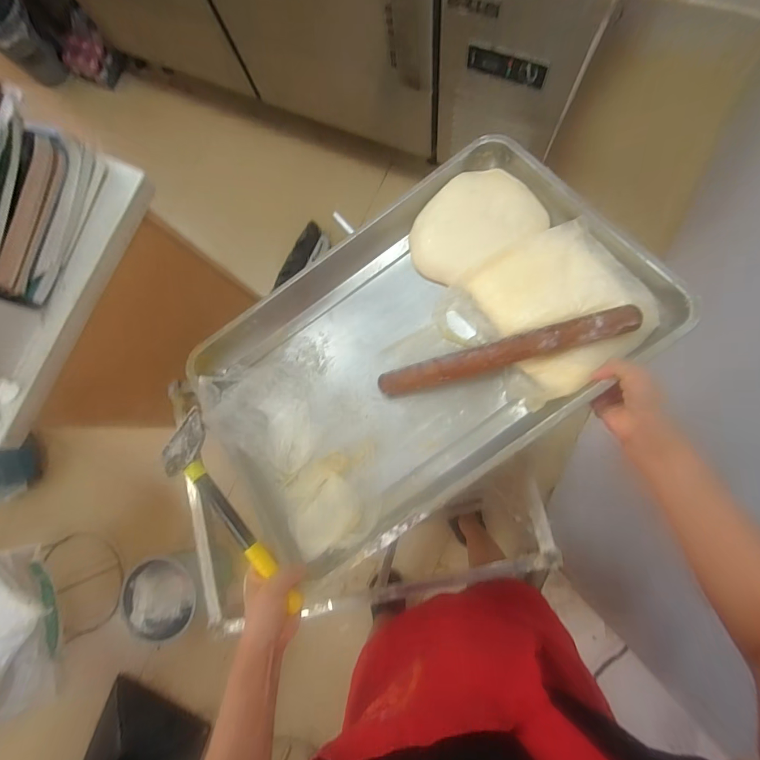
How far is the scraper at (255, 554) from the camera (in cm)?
48.2
